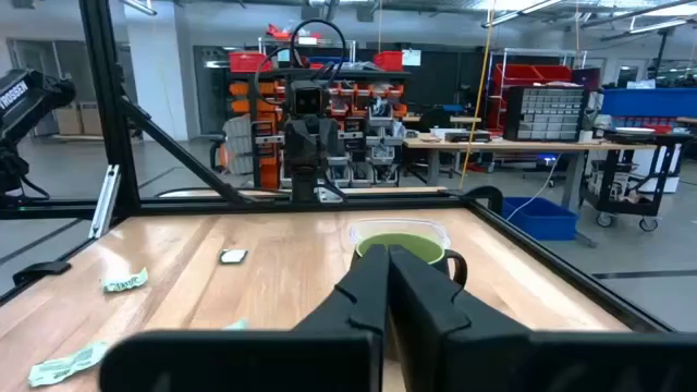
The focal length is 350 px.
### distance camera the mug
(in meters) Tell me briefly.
I'd say 0.364 m.

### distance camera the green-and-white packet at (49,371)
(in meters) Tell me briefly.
I'd say 0.318 m.

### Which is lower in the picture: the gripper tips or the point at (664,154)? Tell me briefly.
In the picture, the gripper tips appear lower than the point at (664,154).

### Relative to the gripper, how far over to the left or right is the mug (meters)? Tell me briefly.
That's 0.061 m to the right.

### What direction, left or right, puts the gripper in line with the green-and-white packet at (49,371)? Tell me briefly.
left

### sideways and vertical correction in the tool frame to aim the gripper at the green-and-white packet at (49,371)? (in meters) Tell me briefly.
Move 0.283 m to the left and 0.204 m down.

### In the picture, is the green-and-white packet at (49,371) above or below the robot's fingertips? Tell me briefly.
In the picture, the green-and-white packet at (49,371) is below the robot's fingertips.

